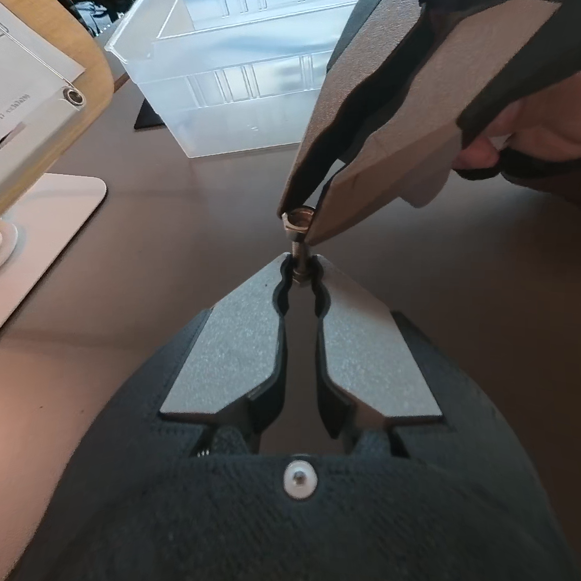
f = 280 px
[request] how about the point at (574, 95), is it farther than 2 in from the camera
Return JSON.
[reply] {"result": true}
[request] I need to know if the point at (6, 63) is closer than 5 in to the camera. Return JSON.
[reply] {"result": false}
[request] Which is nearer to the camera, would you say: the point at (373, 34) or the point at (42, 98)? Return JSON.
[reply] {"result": "point at (373, 34)"}
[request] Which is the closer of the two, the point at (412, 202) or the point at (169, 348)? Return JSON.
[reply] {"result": "point at (169, 348)"}
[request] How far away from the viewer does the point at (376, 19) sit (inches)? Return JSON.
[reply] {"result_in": 4.3}
